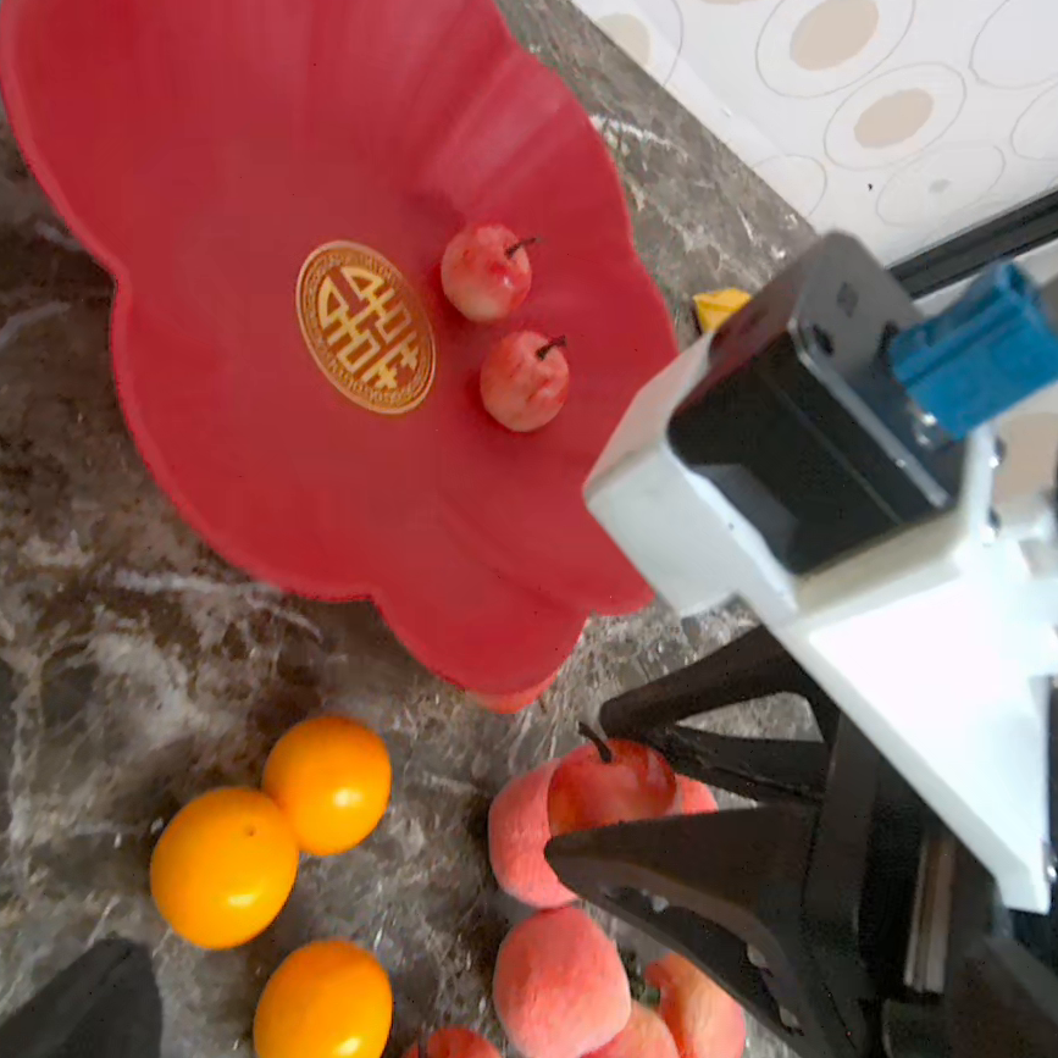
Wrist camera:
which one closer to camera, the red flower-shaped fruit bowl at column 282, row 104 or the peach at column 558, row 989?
Closer: the peach
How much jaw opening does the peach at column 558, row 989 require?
It's about 4 cm across.
